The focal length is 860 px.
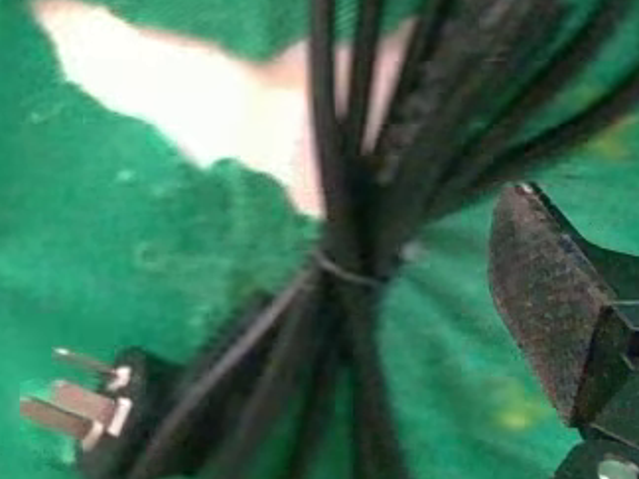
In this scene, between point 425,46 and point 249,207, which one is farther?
point 249,207

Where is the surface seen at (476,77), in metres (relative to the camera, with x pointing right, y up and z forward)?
(0.028, 0.030, 0.164)

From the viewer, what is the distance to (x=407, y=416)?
22.0 centimetres

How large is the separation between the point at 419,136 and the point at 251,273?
2.56 inches

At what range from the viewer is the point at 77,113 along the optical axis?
0.21 m

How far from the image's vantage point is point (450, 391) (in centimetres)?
21.5

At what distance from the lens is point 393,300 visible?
0.687 ft

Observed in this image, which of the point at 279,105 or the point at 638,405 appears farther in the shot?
the point at 279,105

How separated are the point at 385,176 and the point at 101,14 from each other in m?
0.08

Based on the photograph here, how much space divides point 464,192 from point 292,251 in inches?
1.77

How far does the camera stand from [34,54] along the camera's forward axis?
8.00 inches

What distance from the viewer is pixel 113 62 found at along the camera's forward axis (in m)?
0.20

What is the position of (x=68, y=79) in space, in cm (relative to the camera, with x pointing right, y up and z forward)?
(-6.2, 4.0, 20.4)

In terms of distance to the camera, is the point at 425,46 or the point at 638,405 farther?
the point at 425,46

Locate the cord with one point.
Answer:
[448,136]

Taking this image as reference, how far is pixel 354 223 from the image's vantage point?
0.586 feet

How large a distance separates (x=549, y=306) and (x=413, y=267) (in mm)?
64

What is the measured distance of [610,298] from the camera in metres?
0.13
